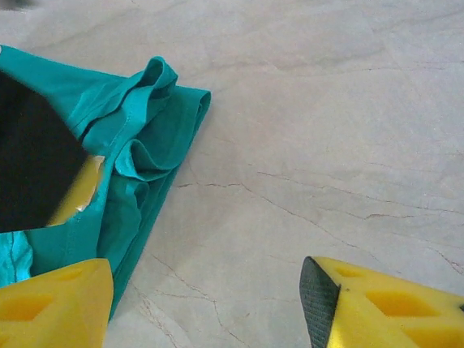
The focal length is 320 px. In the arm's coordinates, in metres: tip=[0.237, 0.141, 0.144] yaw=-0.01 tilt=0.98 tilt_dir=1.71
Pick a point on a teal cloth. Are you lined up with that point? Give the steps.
Teal cloth: pixel (139, 121)
Going straight down, the gripper lands at: (250, 304)
Error right in the image ≈ -0.074 m
Error up in the image ≈ 0.131 m
Image right, in the arm's axes = (cos(yaw), sin(yaw)) = (cos(-0.01), sin(-0.01)) = (1.000, -0.010)
Image up, in the arm's axes = (-sin(yaw), cos(yaw)) = (0.010, 1.000)
Move = error right × image right + error up × image up = -0.074 × (1.000, -0.010) + 0.131 × (0.010, 1.000) = (-0.073, 0.132) m
Target = tip + move = (0.237, 0.141) + (-0.073, 0.132) = (0.164, 0.273) m
Distance to move = √((-0.073)² + 0.132²) = 0.151 m
Lined up (within 0.02 m)? 0.151 ≥ 0.02, so no
